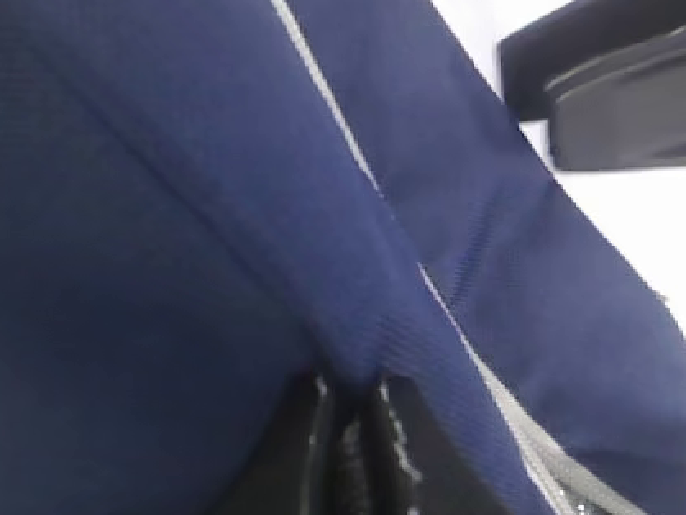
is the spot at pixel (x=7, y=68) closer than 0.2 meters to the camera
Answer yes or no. Yes.
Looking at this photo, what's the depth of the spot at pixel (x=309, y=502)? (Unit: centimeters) ~9.1 centimeters.
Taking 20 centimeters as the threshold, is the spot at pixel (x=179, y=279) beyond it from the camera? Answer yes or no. No.
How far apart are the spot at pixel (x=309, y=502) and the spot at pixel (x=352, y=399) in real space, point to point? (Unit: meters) ~0.023 meters.
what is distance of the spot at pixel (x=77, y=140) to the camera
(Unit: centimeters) ~10.8 centimeters.
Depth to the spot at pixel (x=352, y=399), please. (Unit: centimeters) ~11.2 centimeters.
